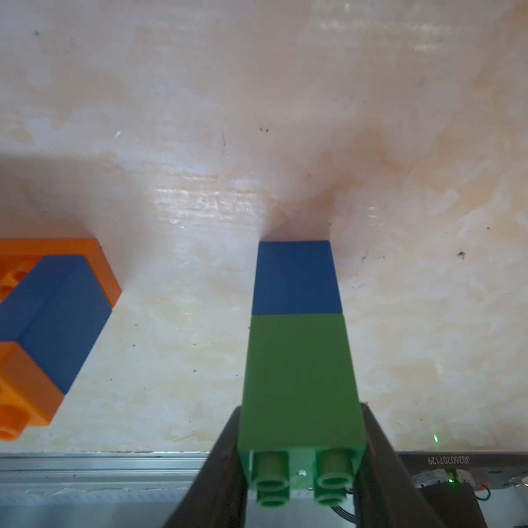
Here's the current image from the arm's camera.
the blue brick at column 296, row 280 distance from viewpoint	10.9 cm
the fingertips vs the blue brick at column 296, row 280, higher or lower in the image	lower
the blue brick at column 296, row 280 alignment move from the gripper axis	left by 0.1 cm, then up by 3.1 cm
